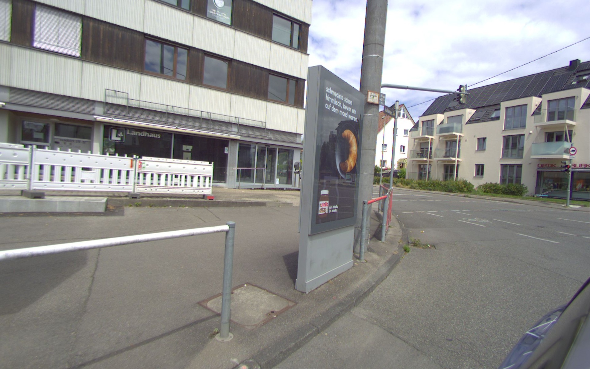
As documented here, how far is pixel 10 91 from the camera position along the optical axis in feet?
34.7

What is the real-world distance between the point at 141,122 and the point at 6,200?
6653mm

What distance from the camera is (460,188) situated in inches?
1171

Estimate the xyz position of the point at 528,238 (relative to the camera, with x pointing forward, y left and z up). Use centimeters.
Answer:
(749, -582, -137)

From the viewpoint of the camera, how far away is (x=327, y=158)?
12.3 ft

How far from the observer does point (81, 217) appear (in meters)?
6.42

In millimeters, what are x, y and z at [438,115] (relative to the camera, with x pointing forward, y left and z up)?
(37679, -18280, 7813)

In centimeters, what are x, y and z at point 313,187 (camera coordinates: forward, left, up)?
(364, -27, -8)

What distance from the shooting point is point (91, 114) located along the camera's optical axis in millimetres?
11613

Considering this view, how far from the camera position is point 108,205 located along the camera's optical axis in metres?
7.63

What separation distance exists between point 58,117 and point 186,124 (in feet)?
15.4

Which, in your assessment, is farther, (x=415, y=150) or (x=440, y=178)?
(x=415, y=150)

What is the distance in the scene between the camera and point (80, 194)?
795 cm

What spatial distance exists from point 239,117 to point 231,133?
3.08ft

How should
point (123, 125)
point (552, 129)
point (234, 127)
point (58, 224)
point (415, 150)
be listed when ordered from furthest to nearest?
point (415, 150) → point (552, 129) → point (234, 127) → point (123, 125) → point (58, 224)

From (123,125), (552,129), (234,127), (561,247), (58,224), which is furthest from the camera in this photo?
(552,129)

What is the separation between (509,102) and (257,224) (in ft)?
109

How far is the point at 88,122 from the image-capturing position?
12594 mm

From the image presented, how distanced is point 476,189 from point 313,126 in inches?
1275

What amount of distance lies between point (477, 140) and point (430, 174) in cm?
724

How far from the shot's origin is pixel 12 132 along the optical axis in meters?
11.2

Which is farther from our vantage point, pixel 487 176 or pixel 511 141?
pixel 487 176

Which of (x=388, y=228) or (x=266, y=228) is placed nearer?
(x=266, y=228)
